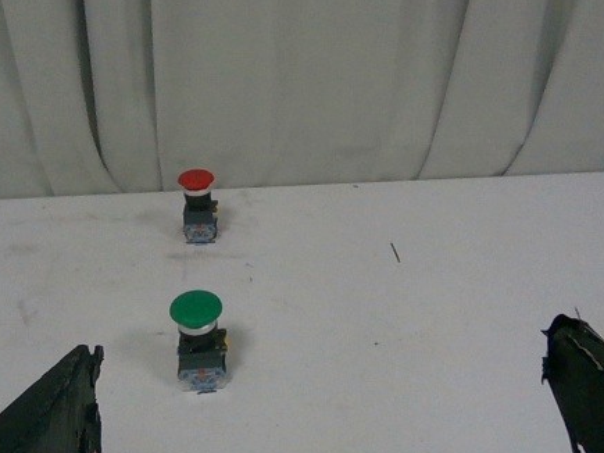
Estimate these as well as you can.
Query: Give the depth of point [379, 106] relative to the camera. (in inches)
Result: ~26.1 inches
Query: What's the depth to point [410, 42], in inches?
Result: ~24.6 inches
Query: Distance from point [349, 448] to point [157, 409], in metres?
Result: ~0.144 metres
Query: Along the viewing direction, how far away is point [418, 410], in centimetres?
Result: ~41.9 centimetres
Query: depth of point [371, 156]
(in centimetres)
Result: ~70.7 centimetres
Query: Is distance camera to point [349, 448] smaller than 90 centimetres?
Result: yes
